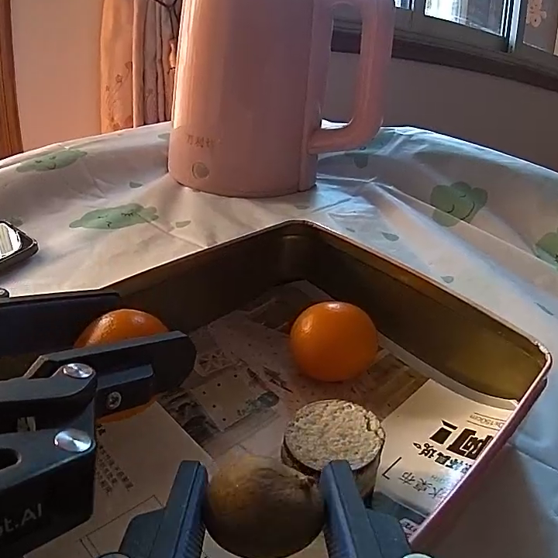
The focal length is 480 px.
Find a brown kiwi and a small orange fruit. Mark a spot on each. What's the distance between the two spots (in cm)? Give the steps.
Brown kiwi: pixel (260, 508), depth ≈ 10.1 cm
Small orange fruit: pixel (333, 339), depth ≈ 19.7 cm
Difference across the image ≈ 5.0 cm
Depth difference = 19.7 − 10.1 = 9.6 cm
Straight-line distance = √(difference across the image² + depth difference²) = √(5.0² + 9.6²) = 10.8 cm
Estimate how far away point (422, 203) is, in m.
0.356
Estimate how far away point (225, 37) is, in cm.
31.3
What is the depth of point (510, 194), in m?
0.339
